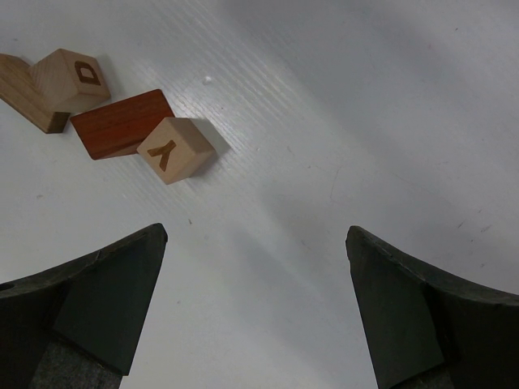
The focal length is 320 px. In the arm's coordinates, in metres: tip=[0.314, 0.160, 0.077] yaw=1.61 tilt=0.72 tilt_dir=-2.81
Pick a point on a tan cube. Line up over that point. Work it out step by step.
Tan cube: pixel (175, 149)
Spot straight below the gripper: (283, 202)
Offset right in the image ≈ -0.060 m
Offset up in the image ≈ 0.035 m
Image right, in the arm's axes = (cos(yaw), sin(yaw)) = (cos(1.61), sin(1.61)) = (-0.039, 0.999)
Image up, in the arm's axes = (-sin(yaw), cos(yaw)) = (-0.999, -0.039)
Move = offset right × image right + offset up × image up = -0.060 × (-0.039, 0.999) + 0.035 × (-0.999, -0.039) = (-0.033, -0.061) m
Goal = tip + move = (0.314, 0.160) + (-0.033, -0.061) = (0.281, 0.099) m
Length of the move = √((-0.033)² + (-0.061)²) = 0.069 m
Already lined up (within 0.02 m)? 0.069 ≥ 0.02, so no
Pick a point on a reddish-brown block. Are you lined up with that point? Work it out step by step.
Reddish-brown block: pixel (110, 130)
Spot straight below the gripper: (283, 202)
Offset right in the image ≈ -0.104 m
Offset up in the image ≈ 0.047 m
Image right, in the arm's axes = (cos(yaw), sin(yaw)) = (cos(1.61), sin(1.61)) = (-0.039, 0.999)
Image up, in the arm's axes = (-sin(yaw), cos(yaw)) = (-0.999, -0.039)
Move = offset right × image right + offset up × image up = -0.104 × (-0.039, 0.999) + 0.047 × (-0.999, -0.039) = (-0.043, -0.106) m
Goal = tip + move = (0.314, 0.160) + (-0.043, -0.106) = (0.271, 0.054) m
Length of the move = √((-0.043)² + (-0.106)²) = 0.114 m
Lined up (within 0.02 m)? 0.114 ≥ 0.02, so no
